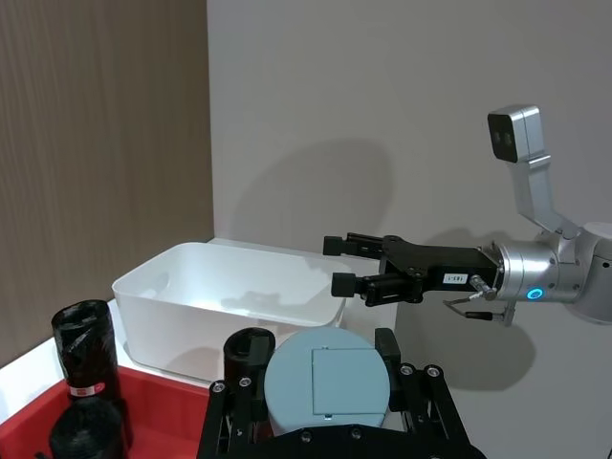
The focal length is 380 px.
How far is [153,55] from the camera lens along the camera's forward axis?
2.308ft

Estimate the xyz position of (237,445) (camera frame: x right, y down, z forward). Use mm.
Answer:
(-26, 81, 137)

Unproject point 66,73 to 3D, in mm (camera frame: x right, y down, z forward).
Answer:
(-349, -219, 539)

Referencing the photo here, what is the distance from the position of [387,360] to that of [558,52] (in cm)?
78.6

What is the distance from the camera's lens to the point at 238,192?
0.95m

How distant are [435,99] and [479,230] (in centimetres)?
29.8

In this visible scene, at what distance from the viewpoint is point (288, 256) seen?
0.62m

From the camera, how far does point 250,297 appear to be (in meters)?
0.65

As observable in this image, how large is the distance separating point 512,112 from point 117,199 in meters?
0.62

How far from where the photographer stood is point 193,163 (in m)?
0.88

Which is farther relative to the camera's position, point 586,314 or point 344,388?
point 586,314

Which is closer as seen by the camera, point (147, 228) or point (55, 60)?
point (55, 60)

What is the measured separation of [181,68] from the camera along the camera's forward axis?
78.9 cm

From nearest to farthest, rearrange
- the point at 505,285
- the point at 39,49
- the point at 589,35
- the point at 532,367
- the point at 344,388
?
the point at 344,388 → the point at 505,285 → the point at 39,49 → the point at 589,35 → the point at 532,367

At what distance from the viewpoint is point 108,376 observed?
358 millimetres

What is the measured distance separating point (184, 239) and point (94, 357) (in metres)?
0.56

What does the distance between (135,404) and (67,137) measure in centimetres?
39.7

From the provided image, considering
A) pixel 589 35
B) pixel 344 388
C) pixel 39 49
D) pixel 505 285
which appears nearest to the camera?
pixel 344 388

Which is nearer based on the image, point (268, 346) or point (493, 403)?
point (268, 346)

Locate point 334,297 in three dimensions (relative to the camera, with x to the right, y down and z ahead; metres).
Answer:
(0.044, 0.120, 0.618)

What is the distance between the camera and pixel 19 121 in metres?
0.48

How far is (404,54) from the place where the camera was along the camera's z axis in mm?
766

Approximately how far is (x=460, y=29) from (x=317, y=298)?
0.59 metres
